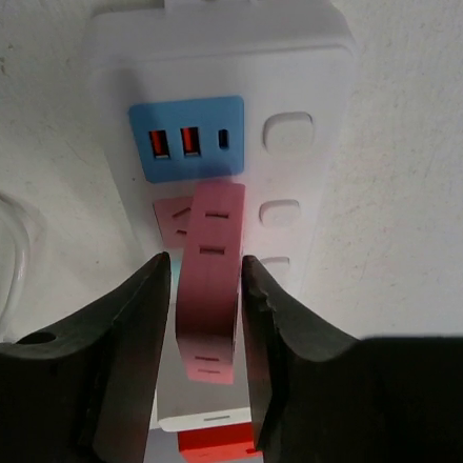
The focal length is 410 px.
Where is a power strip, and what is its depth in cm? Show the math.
Pixel: (227, 88)
Edge pixels: (89, 82), (334, 144)
Apparent size = √((334 − 89)² + (144 − 82)²) = 253 px
Actual size ≈ 7.9 cm
Depth = focal length × actual size / apparent size = 410 × 7.9 / 253 = 12.8 cm
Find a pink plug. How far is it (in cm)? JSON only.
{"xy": [206, 305], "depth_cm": 11.6}
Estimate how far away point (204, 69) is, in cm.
11.2
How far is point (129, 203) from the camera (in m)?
0.152
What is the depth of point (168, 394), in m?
0.190
